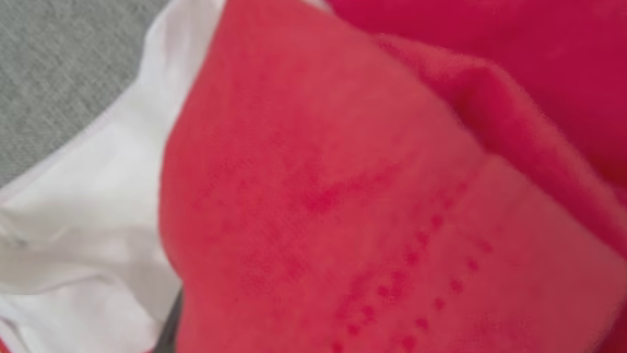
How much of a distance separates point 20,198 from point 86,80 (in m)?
0.03

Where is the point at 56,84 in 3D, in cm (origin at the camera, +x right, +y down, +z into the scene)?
(-6.4, -2.3, 12.8)

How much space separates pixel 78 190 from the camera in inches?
4.63

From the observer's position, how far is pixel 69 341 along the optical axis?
10.9 cm

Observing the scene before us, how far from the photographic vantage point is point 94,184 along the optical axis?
0.12m

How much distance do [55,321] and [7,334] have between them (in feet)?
0.04

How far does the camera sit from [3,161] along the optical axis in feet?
0.43

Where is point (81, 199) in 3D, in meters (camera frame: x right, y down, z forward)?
(-0.054, 0.005, 0.117)

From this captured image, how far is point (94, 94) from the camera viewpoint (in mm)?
124

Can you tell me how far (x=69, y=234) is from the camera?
11.6 centimetres

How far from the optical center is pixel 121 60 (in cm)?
12.3

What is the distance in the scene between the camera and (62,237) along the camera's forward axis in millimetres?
116

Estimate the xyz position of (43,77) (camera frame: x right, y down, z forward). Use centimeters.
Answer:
(-6.8, -2.6, 12.9)

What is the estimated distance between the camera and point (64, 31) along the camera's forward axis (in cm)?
12.9
